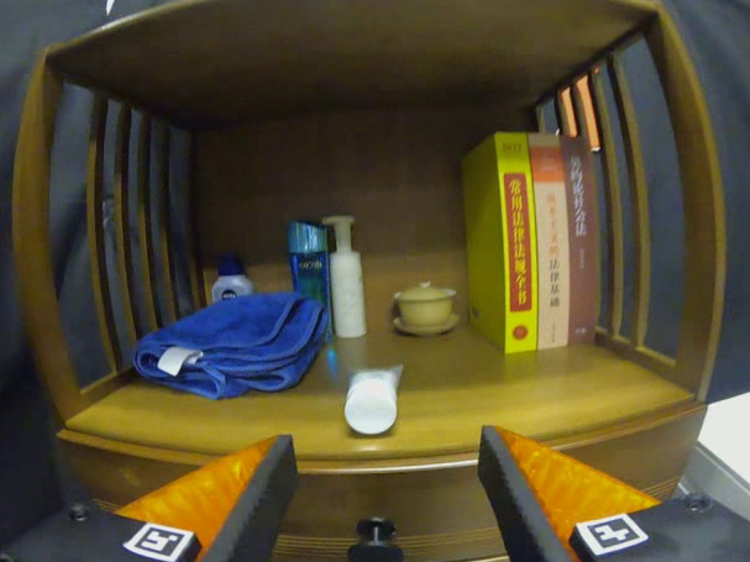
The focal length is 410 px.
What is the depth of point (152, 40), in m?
0.272
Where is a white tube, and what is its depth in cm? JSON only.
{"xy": [372, 400], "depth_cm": 28.8}
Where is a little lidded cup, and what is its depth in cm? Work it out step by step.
Position in the image: (425, 308)
Opposite edges: (393, 309), (454, 309)
Apparent span = 454 - 393 = 61 px
Actual span ≈ 8.5 cm
Distance from the camera = focal length × actual span / apparent span = 410 × 8.5 / 61 = 57.1 cm
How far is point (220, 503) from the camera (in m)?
0.092
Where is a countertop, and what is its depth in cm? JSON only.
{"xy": [525, 392], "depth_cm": 34.6}
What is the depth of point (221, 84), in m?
0.422
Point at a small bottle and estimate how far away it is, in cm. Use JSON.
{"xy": [230, 282], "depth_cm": 57.3}
